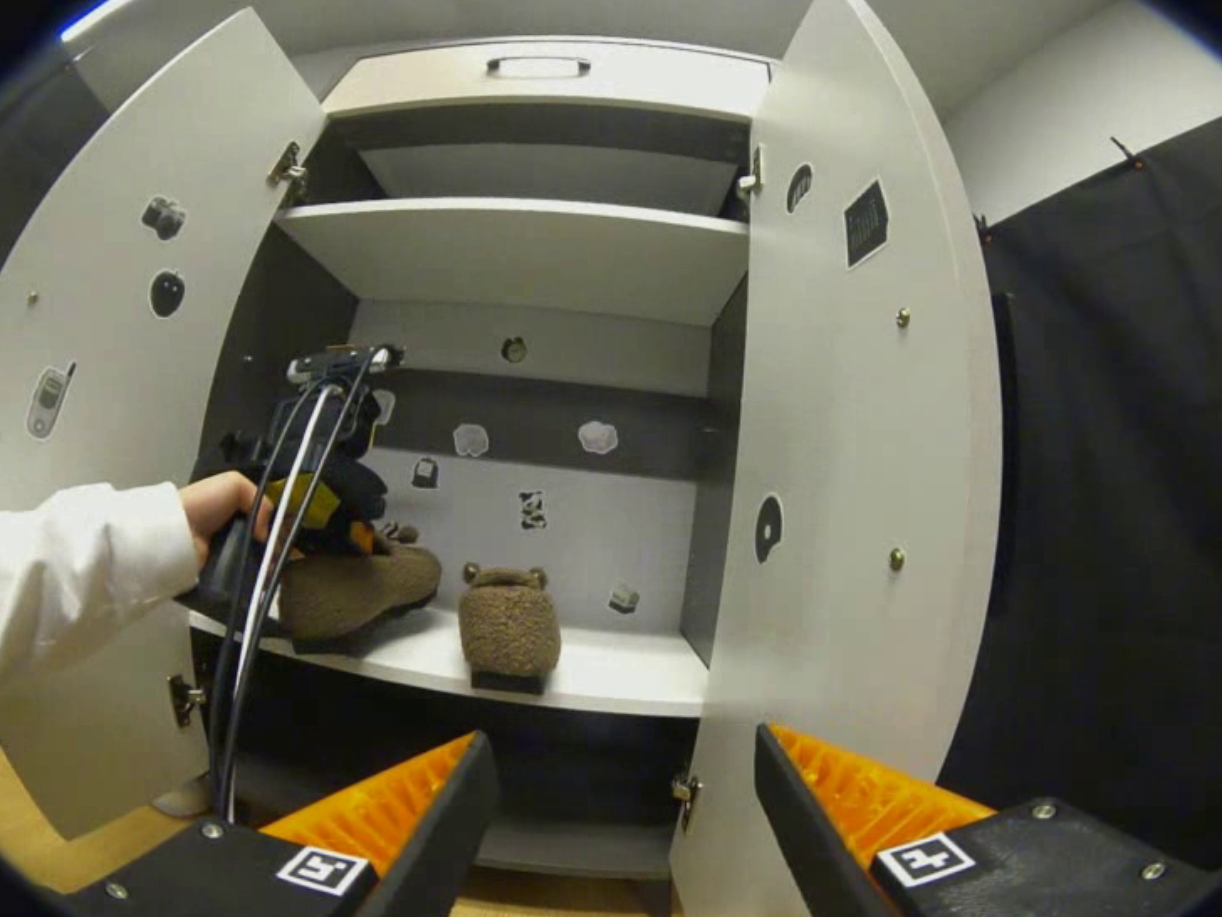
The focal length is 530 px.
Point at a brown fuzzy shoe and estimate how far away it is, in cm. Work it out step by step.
Location: (506, 610)
Edges: (460, 625), (559, 632)
Apparent span = sqrt((559 - 460)^2 + (632 - 625)^2) = 99 px
Actual span ≈ 7.0 cm
Distance from the camera = focal length * actual span / apparent span = 530 * 7.0 / 99 = 37.5 cm
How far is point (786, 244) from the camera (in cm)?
31.1
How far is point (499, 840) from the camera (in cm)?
38.2
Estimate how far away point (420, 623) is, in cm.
52.0
